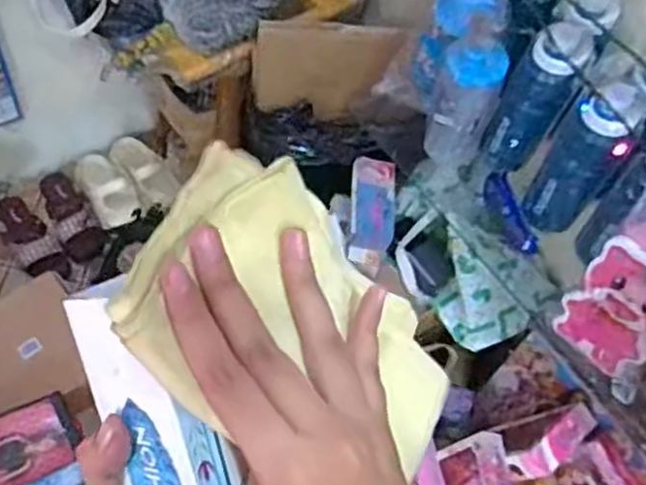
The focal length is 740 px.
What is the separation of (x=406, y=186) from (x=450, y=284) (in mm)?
184

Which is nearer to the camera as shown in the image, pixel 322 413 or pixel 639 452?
pixel 322 413

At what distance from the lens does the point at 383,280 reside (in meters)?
1.33

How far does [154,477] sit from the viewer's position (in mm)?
288

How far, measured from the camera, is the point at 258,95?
4.242 ft

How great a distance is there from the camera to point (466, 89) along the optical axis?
3.245ft

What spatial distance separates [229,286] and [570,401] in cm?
107.1

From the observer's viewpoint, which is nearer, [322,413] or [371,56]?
[322,413]

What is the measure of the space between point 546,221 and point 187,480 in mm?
854

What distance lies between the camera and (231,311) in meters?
0.27

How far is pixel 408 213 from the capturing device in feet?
4.33

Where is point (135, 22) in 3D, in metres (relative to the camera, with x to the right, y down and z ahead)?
(-0.315, -0.356, 1.265)

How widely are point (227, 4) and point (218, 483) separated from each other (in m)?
1.08

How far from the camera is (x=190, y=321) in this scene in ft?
0.85

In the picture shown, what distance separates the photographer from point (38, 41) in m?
1.47

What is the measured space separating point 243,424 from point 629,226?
0.72 m

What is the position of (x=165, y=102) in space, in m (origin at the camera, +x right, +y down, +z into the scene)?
(-0.330, -0.282, 1.557)

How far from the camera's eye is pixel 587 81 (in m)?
0.96

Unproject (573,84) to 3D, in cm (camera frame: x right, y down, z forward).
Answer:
(29.8, -18.3, 97.0)

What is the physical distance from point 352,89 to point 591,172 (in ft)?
1.47
